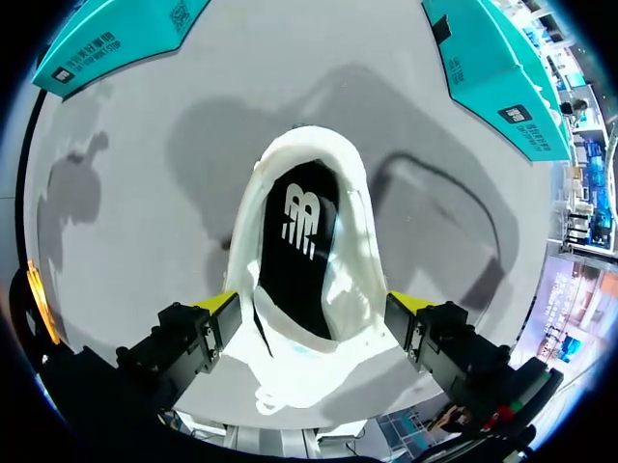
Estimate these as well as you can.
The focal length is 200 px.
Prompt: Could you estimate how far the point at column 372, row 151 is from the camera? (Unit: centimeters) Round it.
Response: 21 centimeters

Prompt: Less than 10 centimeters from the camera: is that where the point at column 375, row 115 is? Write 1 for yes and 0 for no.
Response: 0

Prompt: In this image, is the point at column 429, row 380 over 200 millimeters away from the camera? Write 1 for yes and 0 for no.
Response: 1

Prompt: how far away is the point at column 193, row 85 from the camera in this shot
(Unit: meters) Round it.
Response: 0.17 meters

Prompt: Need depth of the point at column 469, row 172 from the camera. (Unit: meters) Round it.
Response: 0.23 meters

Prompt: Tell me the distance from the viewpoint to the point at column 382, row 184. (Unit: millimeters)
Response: 212 millimeters

